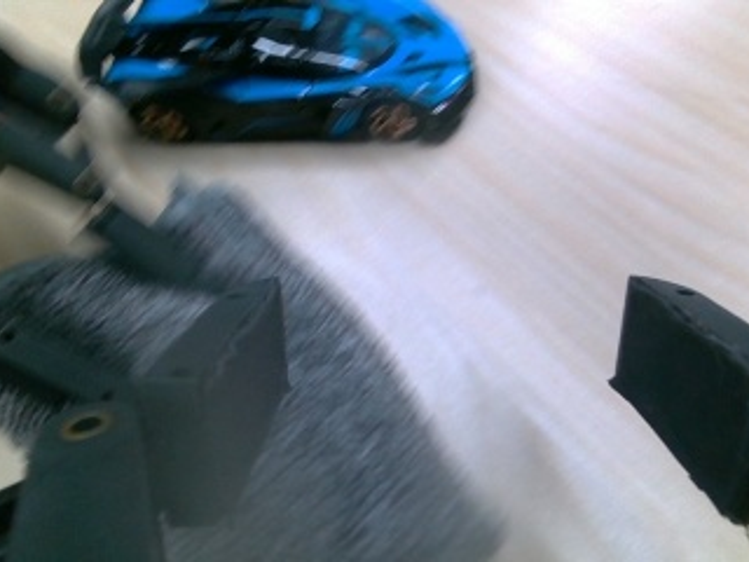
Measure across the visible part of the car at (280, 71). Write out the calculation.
Real size ≈ 14.7 cm
Edge pixels: (83, 71), (473, 71)
Size in pixels = 473 - 83 = 390 px
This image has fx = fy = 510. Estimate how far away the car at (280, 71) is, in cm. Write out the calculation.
Distance from the camera = focal length × real size / size in pixels = 510 × 14.7 / 390 = 19.2 cm
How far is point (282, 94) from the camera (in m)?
0.187
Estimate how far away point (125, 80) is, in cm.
18.6
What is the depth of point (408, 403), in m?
0.137
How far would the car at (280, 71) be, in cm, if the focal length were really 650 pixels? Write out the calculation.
Distance from the camera = focal length × real size / size in pixels = 650 × 14.7 / 390 = 24.5 cm
